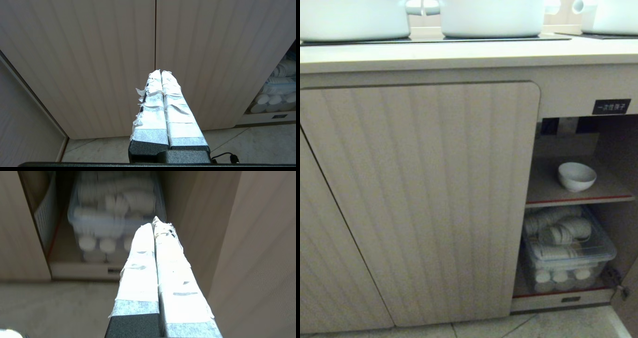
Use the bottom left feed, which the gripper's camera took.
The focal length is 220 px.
Q1. What distance is the white basket at (45, 209) from the camera at?
A) 71.6 cm
B) 41.7 cm
A1. A

Q2. I'd like the distance from the camera to the point at (96, 243).
A) 72.1 cm
B) 46.7 cm
A2. A

Q3. Relative to the camera, is the point at (210, 172) farther off than the point at (75, 300)?
A) No
B) Yes
A3. A

Q4. What distance is the point at (209, 200) from the camera at?
A) 44.2 cm
B) 70.0 cm
C) 27.9 cm
A4. A

Q5. i need the depth for the point at (245, 336)
A) 68.3 cm
B) 37.5 cm
A5. B

Q6. How far does the point at (90, 322) lie from the point of view of this shot?
A) 74.4 cm
B) 49.0 cm
A6. A

